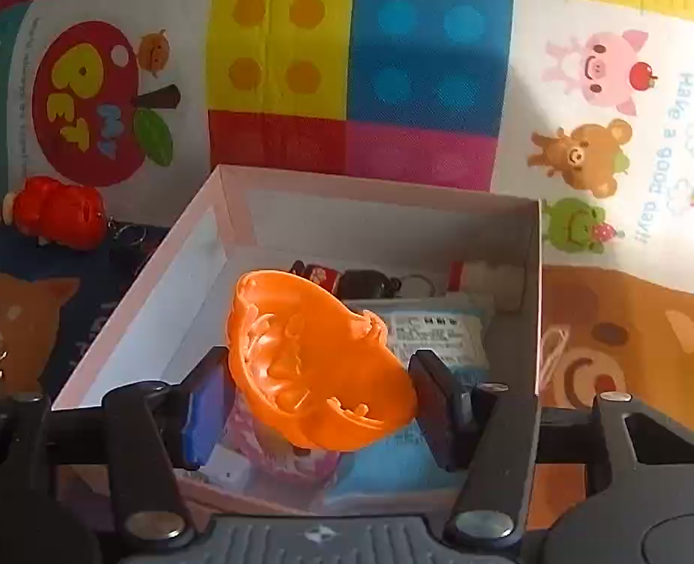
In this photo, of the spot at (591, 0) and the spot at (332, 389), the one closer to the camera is the spot at (332, 389).
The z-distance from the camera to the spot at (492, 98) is 328 mm.
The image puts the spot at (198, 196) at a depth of 316 mm.
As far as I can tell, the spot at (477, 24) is 309 mm from the camera.
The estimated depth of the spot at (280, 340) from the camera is 131 mm.
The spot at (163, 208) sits 408 mm from the camera.
